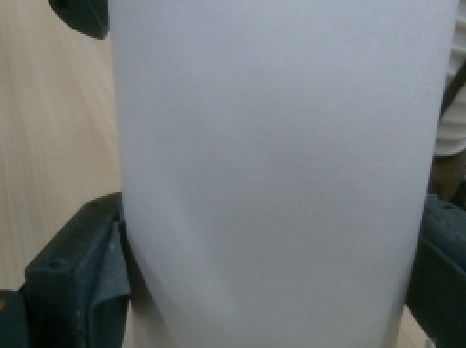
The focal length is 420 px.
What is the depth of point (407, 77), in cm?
5.7
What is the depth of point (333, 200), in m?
0.061
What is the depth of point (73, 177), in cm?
20.0
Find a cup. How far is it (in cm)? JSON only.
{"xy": [271, 174], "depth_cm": 5.8}
